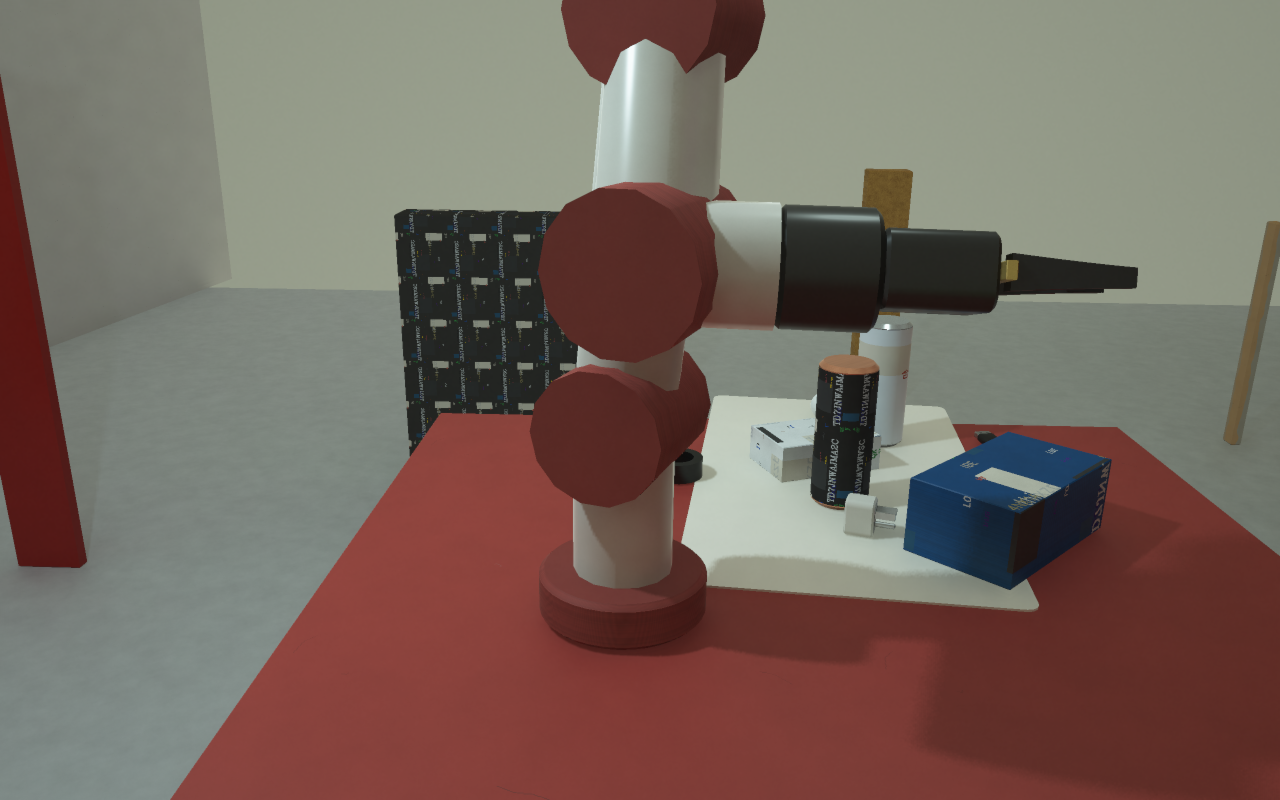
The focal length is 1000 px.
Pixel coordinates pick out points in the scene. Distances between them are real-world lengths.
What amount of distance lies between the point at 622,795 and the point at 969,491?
38.6 cm

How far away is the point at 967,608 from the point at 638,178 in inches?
16.54

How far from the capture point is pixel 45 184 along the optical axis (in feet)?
13.877

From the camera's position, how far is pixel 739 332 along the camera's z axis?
4.679 m

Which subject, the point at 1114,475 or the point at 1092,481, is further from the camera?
the point at 1114,475

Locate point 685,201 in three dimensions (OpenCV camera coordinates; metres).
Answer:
(0.024, -0.105, 0.525)

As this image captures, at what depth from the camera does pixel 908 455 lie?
1.037 m

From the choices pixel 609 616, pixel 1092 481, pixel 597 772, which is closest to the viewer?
pixel 597 772

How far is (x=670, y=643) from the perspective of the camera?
691 millimetres

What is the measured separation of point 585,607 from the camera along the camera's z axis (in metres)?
0.672

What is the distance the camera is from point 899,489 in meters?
0.951

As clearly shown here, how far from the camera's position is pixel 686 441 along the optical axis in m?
0.683

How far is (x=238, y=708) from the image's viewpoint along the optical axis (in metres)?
0.616

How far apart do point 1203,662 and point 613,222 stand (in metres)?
0.506

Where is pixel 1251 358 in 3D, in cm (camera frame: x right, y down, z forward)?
(196.4, -13.3, 319.8)

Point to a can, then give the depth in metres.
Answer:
[843,429], 0.876 metres

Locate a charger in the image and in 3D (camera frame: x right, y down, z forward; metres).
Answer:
(866, 515), at (0.191, 0.098, 0.841)

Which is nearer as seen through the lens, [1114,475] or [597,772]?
[597,772]

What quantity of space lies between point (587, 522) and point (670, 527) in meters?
0.060
